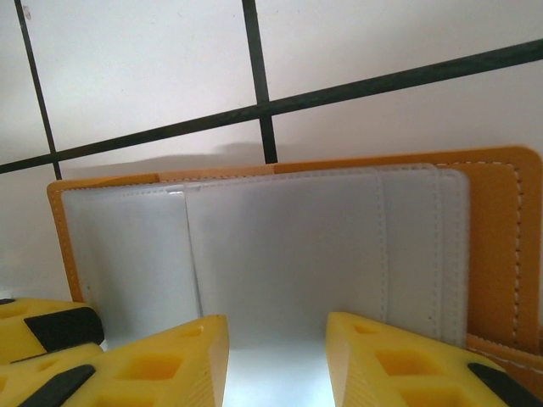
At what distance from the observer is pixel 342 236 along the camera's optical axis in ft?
0.28

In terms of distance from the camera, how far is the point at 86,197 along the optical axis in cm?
12.6

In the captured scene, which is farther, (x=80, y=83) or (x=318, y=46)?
(x=80, y=83)

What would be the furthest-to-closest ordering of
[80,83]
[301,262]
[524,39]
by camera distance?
1. [80,83]
2. [301,262]
3. [524,39]

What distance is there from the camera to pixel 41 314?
0.12m

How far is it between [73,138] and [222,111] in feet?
0.23

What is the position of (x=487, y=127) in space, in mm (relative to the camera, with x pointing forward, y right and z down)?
(72, 47, -17)

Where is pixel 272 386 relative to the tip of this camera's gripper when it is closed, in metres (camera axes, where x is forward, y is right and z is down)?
(0.015, -0.002, 0.024)

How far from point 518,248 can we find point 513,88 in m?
0.03

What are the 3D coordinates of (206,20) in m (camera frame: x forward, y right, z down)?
(0.096, -0.019, -0.054)

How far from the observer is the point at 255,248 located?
0.10m

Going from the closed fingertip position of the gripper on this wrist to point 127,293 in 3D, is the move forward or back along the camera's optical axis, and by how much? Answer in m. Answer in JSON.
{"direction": "forward", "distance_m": 0.033}

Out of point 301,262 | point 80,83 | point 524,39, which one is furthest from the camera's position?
point 80,83

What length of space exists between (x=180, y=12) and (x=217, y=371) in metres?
0.10

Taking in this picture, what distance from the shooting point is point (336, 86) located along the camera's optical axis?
0.08 m

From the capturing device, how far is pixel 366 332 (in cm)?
7.7

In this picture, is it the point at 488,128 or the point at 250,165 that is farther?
the point at 250,165

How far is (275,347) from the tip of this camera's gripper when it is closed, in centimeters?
1.4

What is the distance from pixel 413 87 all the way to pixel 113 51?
0.321 feet

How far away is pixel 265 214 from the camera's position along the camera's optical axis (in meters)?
0.09

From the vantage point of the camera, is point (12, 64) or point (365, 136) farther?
point (12, 64)

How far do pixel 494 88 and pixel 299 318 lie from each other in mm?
75

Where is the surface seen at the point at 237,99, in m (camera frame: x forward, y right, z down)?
(0.097, -0.010, -0.031)

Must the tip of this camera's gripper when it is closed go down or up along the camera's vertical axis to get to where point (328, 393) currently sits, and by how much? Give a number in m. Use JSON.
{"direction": "down", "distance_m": 0.022}

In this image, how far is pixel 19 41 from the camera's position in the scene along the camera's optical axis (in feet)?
0.44

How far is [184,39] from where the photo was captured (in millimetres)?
101
